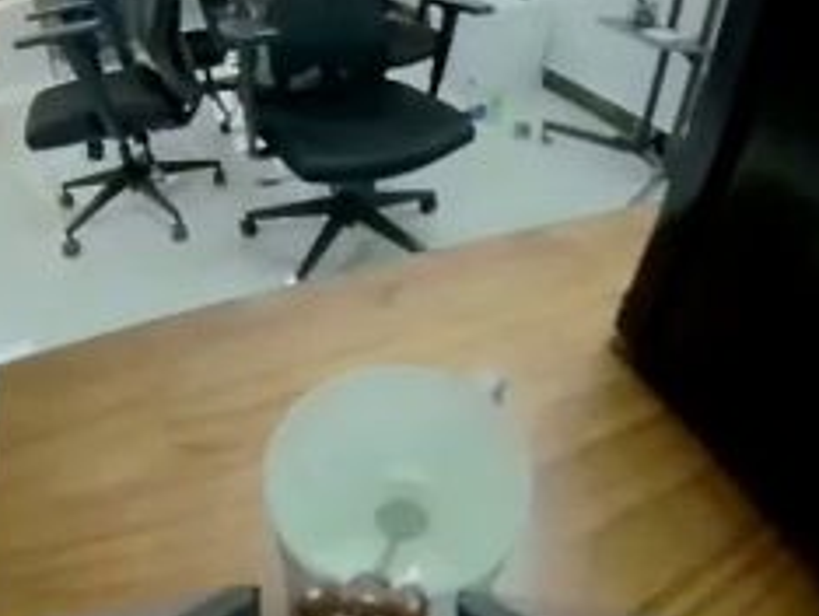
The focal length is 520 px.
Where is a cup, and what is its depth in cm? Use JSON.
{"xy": [397, 477], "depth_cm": 15.2}
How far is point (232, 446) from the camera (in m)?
0.272
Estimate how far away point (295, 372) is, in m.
0.309
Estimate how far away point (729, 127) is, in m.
0.197
